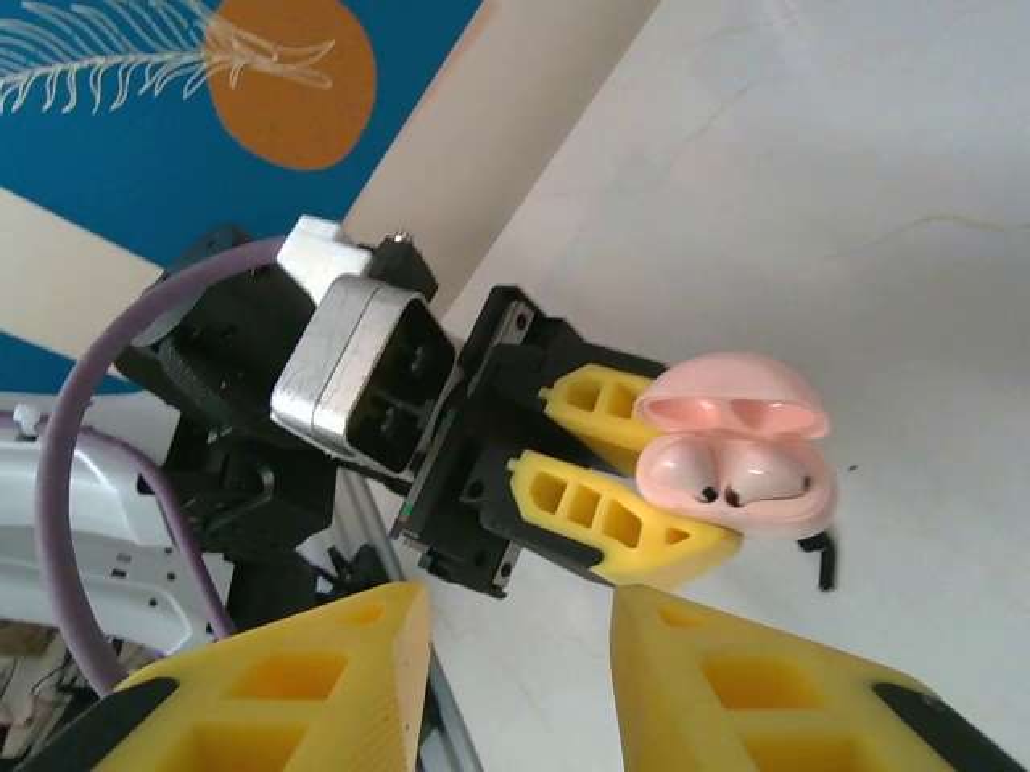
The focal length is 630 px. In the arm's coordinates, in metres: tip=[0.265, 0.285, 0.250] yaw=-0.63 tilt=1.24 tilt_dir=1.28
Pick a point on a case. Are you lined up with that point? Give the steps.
Case: at (741, 443)
Spot straight below the gripper: (973, 757)
Error right in the picture ≈ 0.012 m, after correcting for the viewing angle (in raw pixels, the point is left of the landing spot)
Error up in the picture ≈ 0.053 m
Picture right, in the arm's axes = (cos(yaw), sin(yaw)) = (cos(-0.63), sin(-0.63)) = (0.808, -0.589)
Picture up, in the arm's axes = (-sin(yaw), cos(yaw)) = (0.589, 0.808)
Move = error right × picture right + error up × picture up = 0.012 × (0.808, -0.589) + 0.053 × (0.589, 0.808) = (0.041, 0.036) m
Goal = tip + move = (0.265, 0.285) + (0.041, 0.036) = (0.306, 0.321) m
Distance to move = √(0.041² + 0.036²) = 0.055 m
Lined up (within 0.02 m)? 0.055 ≥ 0.02, so no
